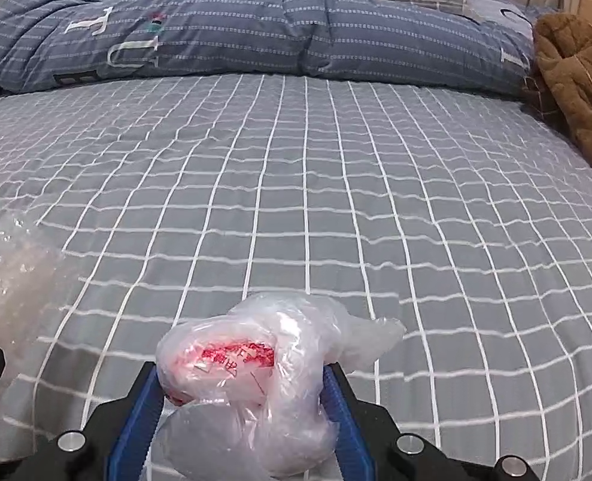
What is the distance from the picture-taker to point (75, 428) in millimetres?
187

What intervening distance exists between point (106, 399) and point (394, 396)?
7.57 inches

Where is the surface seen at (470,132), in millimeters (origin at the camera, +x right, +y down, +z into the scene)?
(324, -203, 608)

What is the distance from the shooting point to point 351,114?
2.062 feet

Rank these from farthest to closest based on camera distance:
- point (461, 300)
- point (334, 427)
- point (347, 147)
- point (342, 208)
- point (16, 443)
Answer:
point (347, 147)
point (342, 208)
point (461, 300)
point (16, 443)
point (334, 427)

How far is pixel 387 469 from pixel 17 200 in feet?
1.682

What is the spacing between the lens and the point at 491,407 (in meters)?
0.219

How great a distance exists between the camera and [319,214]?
373mm

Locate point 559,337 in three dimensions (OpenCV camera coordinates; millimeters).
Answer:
(244, 77, 264)

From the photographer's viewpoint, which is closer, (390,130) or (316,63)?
(390,130)

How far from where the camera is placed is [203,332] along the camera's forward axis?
0.324ft

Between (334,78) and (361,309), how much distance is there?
0.687 meters

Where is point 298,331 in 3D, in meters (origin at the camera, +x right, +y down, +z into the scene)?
(0.001, 0.026, 0.103)

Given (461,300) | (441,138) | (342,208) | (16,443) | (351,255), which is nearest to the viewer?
(16,443)

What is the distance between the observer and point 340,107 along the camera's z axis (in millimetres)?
658

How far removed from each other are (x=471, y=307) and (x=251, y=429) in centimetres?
25.7

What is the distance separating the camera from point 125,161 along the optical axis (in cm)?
45.9

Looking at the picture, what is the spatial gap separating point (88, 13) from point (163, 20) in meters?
0.258

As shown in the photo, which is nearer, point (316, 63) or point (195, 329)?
point (195, 329)

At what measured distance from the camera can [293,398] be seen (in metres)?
0.094

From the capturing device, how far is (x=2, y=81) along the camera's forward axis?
79.8cm

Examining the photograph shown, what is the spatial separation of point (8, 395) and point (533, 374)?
0.410 metres

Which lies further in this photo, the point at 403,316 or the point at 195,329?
the point at 403,316
